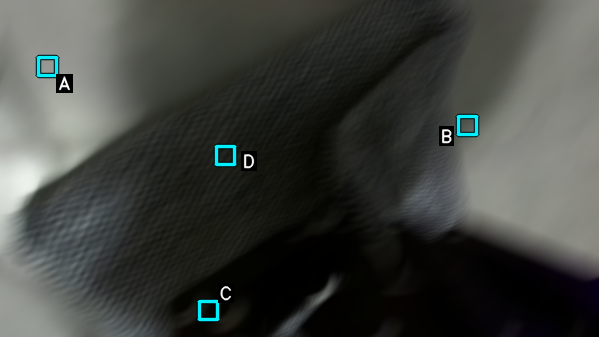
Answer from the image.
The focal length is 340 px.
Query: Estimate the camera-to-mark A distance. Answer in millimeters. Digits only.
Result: 149
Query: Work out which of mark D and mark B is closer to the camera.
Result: mark D
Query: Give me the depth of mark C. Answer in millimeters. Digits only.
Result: 85
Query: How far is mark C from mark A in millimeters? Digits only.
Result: 134
